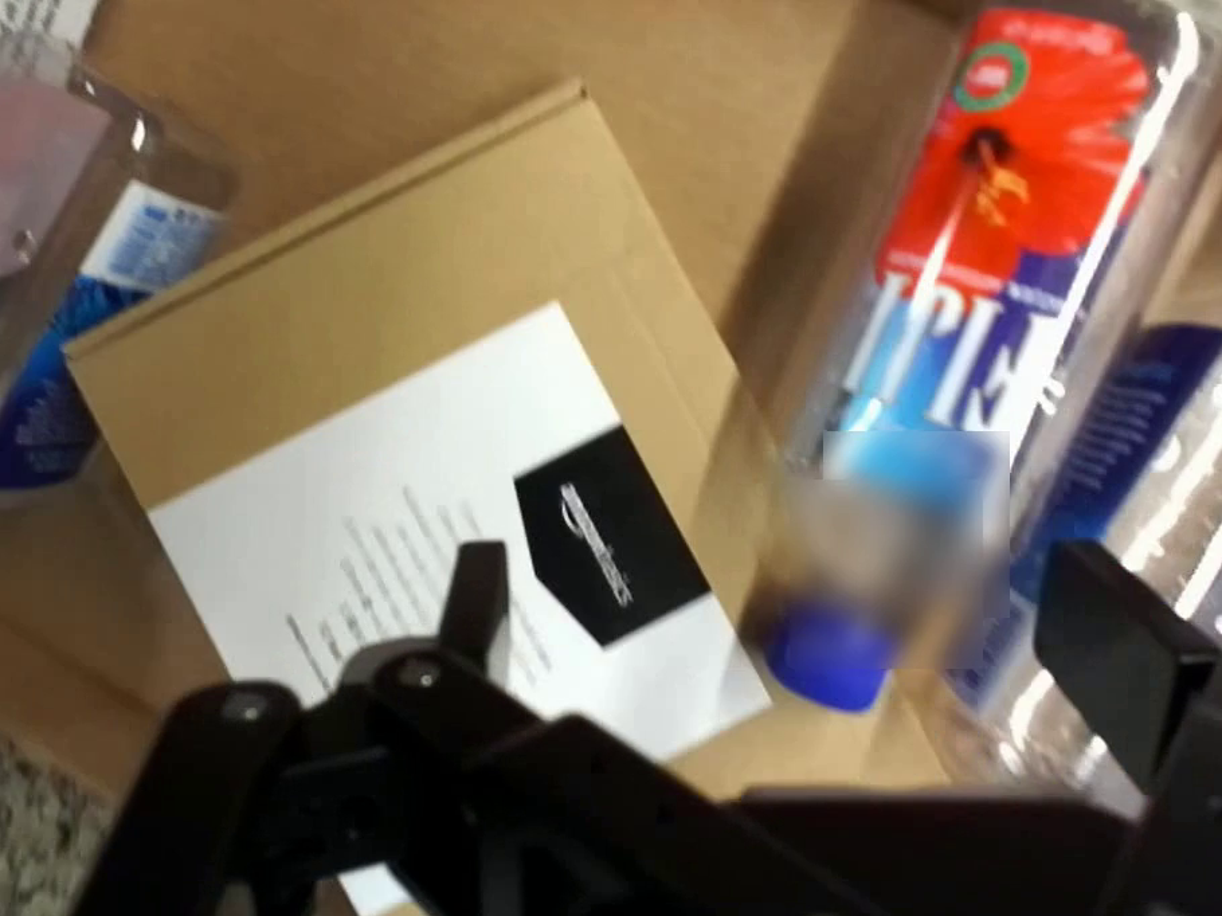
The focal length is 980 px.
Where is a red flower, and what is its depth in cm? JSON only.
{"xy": [1011, 186], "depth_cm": 22.5}
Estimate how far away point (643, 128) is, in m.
0.294
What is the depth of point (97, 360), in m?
0.278
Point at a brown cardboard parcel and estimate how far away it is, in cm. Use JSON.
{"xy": [760, 96], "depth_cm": 28.7}
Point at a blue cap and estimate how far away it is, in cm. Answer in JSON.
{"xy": [833, 653], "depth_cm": 26.1}
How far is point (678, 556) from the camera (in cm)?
28.1
